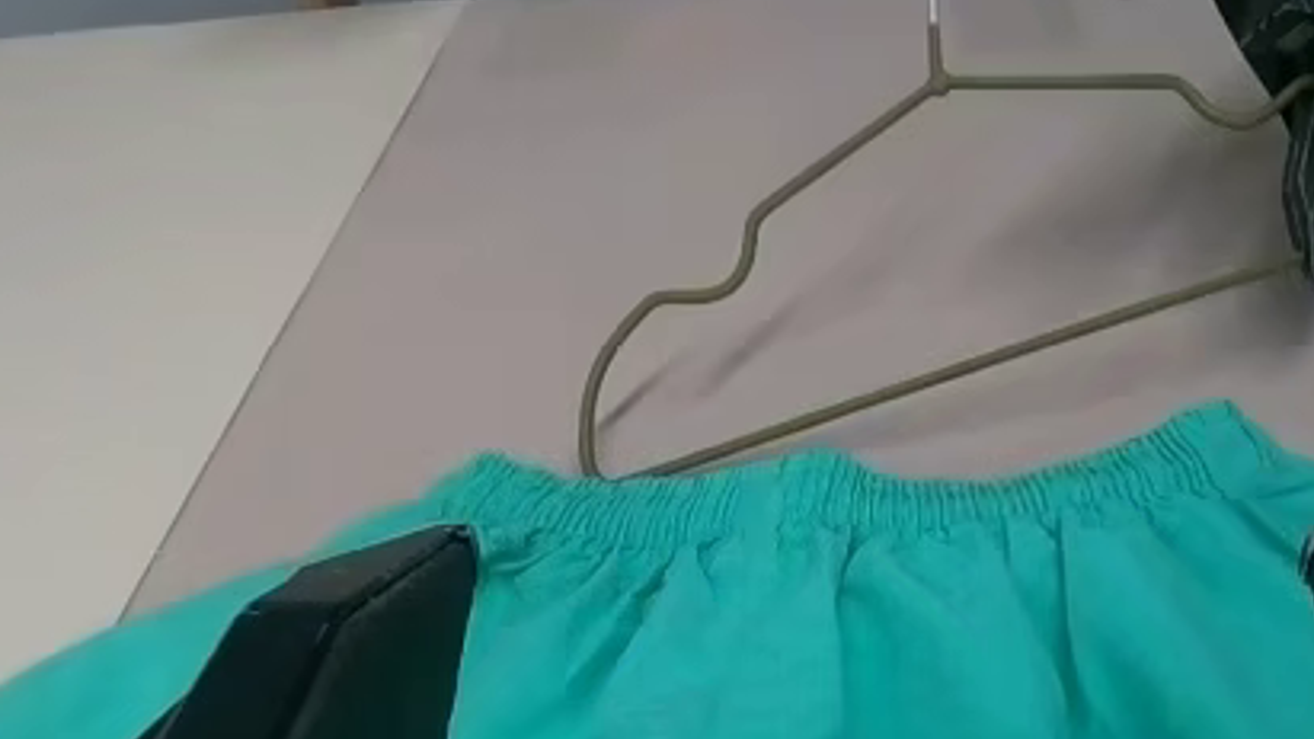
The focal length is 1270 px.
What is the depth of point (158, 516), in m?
0.385
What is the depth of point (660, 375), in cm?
41.0
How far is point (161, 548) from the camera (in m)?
0.374
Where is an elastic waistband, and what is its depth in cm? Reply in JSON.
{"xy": [1206, 449], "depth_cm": 31.6}
